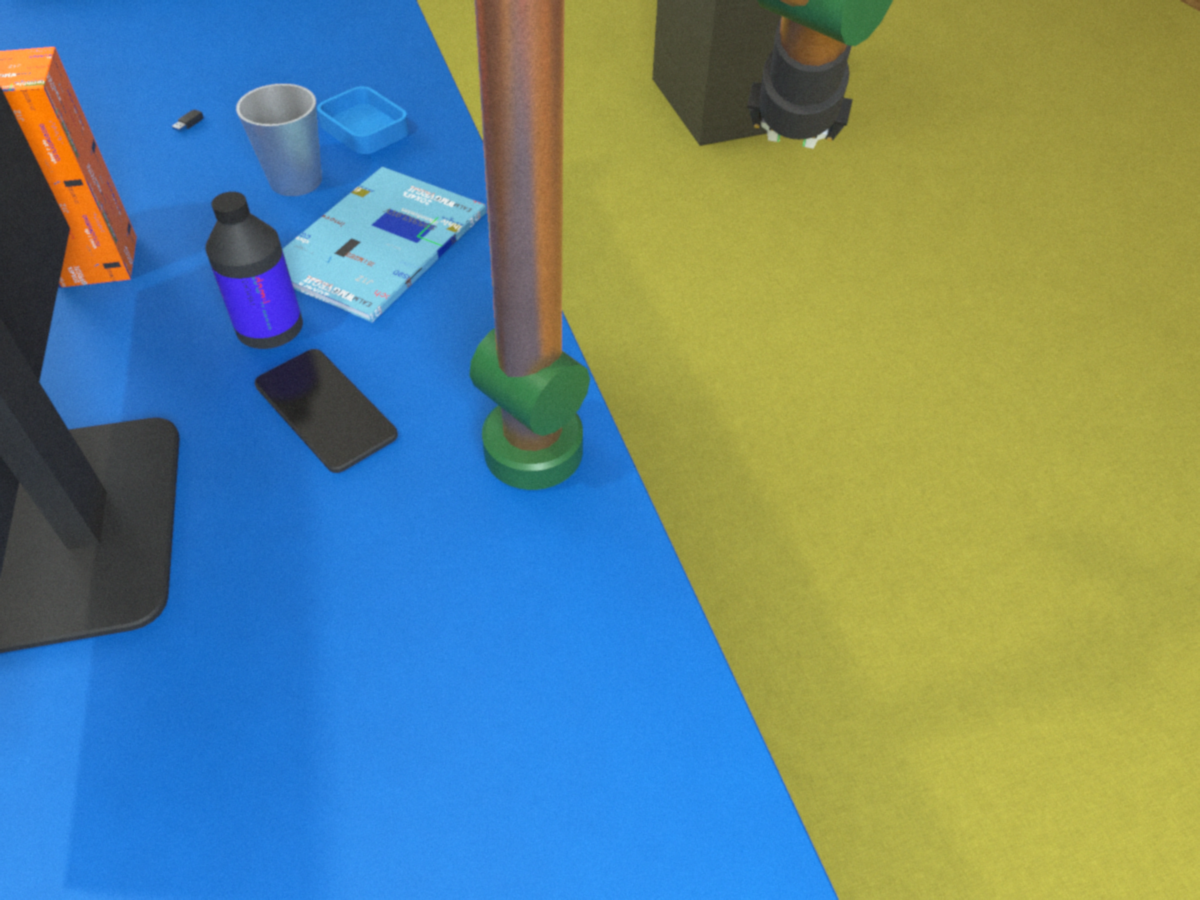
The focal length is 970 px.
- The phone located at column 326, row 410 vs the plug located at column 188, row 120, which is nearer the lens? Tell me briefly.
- The phone, I think.
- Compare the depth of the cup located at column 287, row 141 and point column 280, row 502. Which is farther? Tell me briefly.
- The farther one is the cup located at column 287, row 141.
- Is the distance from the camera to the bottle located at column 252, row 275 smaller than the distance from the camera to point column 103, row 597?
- no
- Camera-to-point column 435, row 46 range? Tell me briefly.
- Somewhere near 1341 mm.
